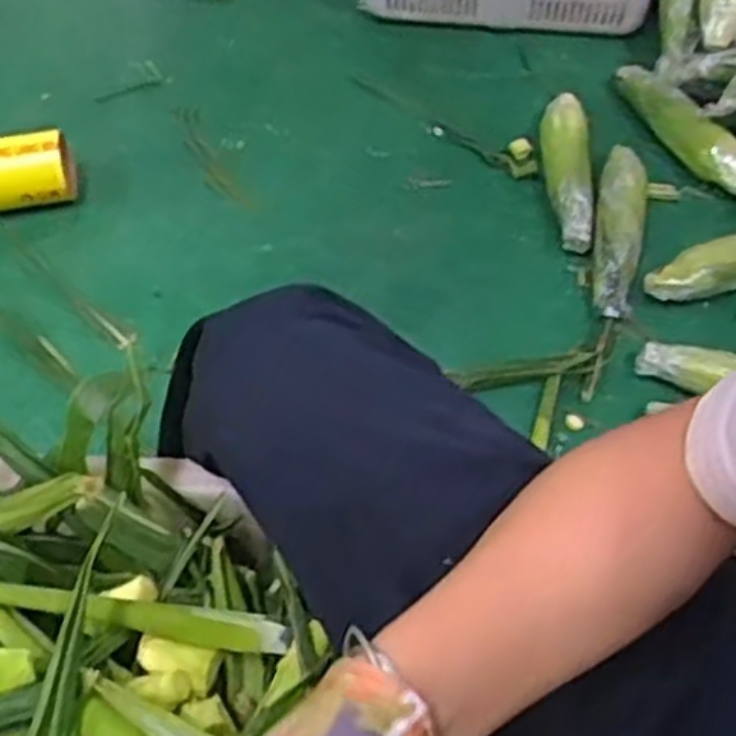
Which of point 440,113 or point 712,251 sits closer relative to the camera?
point 712,251

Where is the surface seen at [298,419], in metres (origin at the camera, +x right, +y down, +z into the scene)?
(-0.035, 0.026, 0.480)

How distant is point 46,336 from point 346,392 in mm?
723

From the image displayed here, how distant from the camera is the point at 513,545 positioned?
38.5 cm

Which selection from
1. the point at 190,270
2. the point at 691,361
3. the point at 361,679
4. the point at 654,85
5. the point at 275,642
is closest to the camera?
the point at 361,679

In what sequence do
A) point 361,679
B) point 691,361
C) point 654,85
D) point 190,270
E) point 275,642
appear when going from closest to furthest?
point 361,679 < point 275,642 < point 691,361 < point 190,270 < point 654,85

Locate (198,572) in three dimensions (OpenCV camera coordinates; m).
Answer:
(-0.103, 0.124, 0.580)

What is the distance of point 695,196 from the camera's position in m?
1.231

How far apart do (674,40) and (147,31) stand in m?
0.748

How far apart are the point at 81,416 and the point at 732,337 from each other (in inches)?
31.15

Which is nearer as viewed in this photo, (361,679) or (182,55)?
(361,679)

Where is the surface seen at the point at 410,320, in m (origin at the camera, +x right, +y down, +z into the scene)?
(0.053, -0.058, 1.211)

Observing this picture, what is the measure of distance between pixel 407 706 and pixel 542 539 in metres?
0.097

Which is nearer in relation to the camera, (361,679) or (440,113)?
(361,679)

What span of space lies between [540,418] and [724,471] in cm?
67.4

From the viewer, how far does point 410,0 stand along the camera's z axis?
4.722ft

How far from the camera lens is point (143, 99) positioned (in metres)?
1.390

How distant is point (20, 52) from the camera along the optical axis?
1.426 m

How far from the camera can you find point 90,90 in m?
1.430

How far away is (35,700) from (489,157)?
1.001 metres

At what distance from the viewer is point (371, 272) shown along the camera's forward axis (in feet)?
4.036

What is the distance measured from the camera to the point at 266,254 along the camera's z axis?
1180 millimetres

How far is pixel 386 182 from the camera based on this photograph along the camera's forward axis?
126.6 cm
